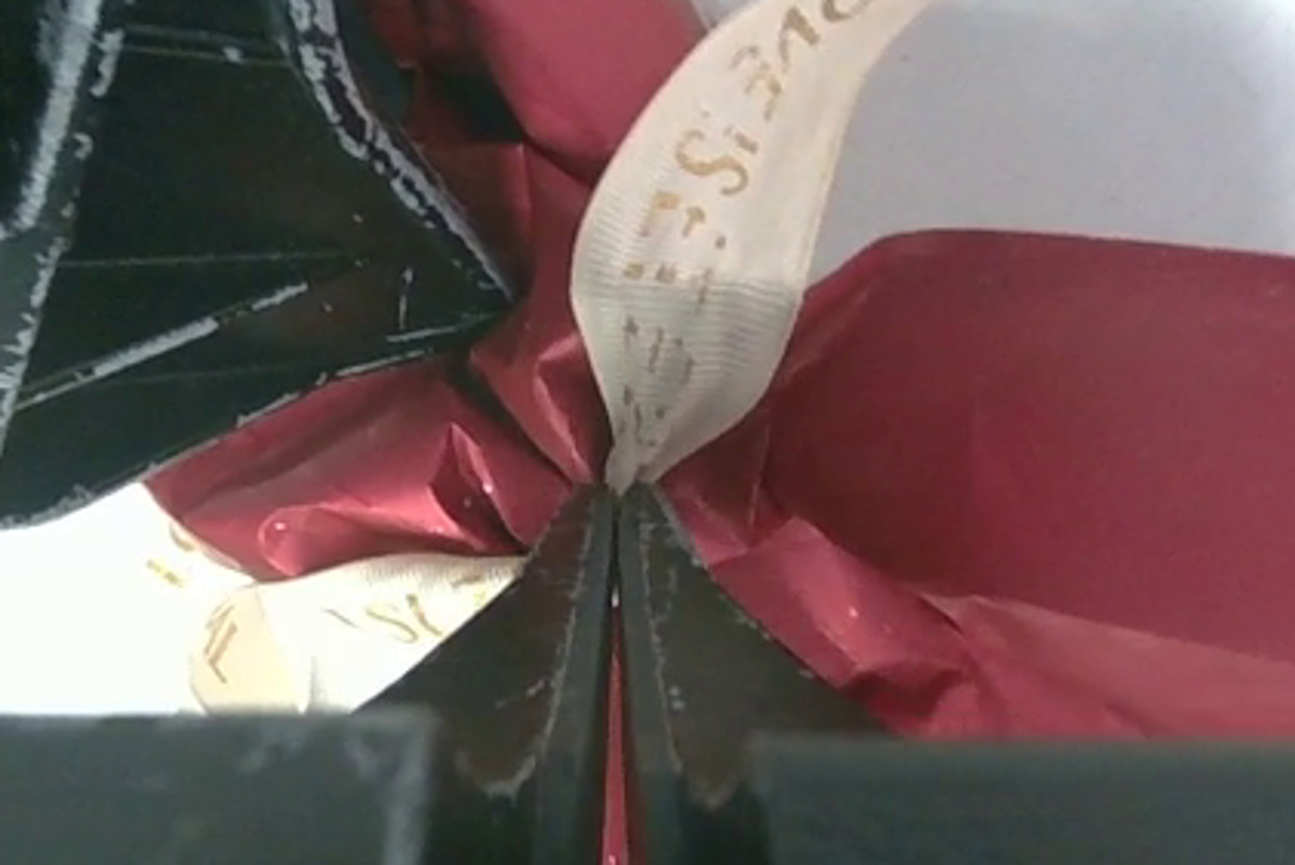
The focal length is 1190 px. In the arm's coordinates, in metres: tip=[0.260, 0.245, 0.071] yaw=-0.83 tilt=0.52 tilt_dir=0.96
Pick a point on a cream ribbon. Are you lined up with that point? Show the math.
Cream ribbon: pixel (693, 253)
Going straight down, the gripper lands at: (624, 458)
Gap right in the image ≈ 0.009 m
Gap up in the image ≈ 0.027 m
Image right, in the arm's axes = (cos(yaw), sin(yaw)) = (cos(-0.83), sin(-0.83)) = (0.675, -0.738)
Image up, in the arm's axes = (-sin(yaw), cos(yaw)) = (0.738, 0.675)
Move = gap right × image right + gap up × image up = 0.009 × (0.675, -0.738) + 0.027 × (0.738, 0.675) = (0.026, 0.012) m
Goal = tip + move = (0.260, 0.245) + (0.026, 0.012) = (0.286, 0.257) m
Length of the move = √(0.026² + 0.012²) = 0.029 m
Lined up (within 0.02 m)? 0.029 ≥ 0.02, so no
